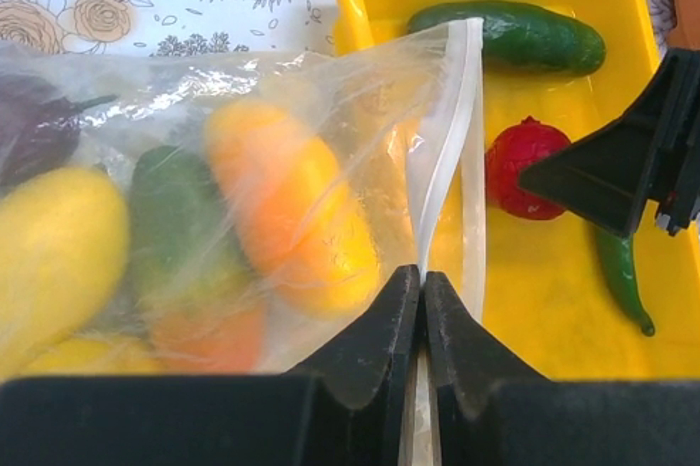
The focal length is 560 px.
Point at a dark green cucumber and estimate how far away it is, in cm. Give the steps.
Location: (524, 33)
Endpoints: (502, 61), (513, 3)
Apparent span = √((513 − 502)² + (61 − 3)²) = 59 px
Physical span ≈ 3.9 cm
Distance from the camera = focal length × physical span / apparent span = 560 × 3.9 / 59 = 37.0 cm
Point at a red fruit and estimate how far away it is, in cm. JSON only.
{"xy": [527, 142], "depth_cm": 35.2}
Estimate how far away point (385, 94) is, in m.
0.276
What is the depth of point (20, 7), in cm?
28.1
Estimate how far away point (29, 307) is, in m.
0.227
